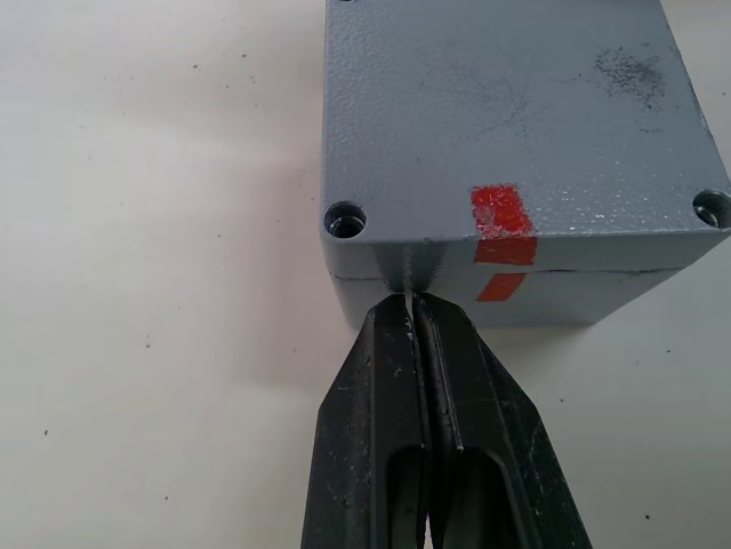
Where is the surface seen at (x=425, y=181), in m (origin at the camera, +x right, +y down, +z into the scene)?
(0.010, -0.016, 0.079)

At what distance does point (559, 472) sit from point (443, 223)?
40 mm

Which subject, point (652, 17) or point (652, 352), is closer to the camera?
point (652, 17)

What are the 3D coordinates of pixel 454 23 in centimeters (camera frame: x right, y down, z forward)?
(1.8, -5.2, 9.3)

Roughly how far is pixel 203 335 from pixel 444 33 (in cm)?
10.2

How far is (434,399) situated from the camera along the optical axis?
0.067m

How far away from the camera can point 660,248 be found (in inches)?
3.08

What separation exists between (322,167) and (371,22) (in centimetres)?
3.7

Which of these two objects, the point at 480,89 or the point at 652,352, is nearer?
the point at 480,89

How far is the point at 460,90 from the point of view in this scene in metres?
0.086

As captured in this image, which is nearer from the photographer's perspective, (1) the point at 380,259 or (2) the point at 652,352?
(1) the point at 380,259

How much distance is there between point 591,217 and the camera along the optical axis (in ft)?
0.246

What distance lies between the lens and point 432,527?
66 mm

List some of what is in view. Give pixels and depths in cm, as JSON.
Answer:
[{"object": "lid", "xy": [504, 113], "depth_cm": 8.4}]

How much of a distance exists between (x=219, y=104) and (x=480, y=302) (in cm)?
12.6

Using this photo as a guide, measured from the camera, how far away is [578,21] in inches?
3.65

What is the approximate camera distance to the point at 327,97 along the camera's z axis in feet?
0.286

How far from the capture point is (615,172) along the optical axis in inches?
3.08
